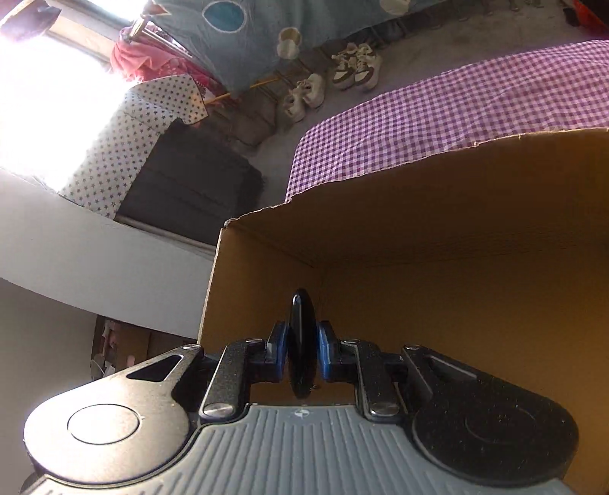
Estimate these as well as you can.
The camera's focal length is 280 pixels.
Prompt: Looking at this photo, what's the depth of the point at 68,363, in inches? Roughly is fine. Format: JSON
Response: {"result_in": 36}

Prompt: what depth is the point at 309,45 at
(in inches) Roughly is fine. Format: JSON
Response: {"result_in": 42}

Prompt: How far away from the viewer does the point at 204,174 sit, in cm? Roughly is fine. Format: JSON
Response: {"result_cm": 102}

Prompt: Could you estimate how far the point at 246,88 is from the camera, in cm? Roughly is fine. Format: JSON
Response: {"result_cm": 134}

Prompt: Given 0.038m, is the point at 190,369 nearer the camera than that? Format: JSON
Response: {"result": false}

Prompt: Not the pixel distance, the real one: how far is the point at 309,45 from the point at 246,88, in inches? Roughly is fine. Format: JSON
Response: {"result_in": 17}

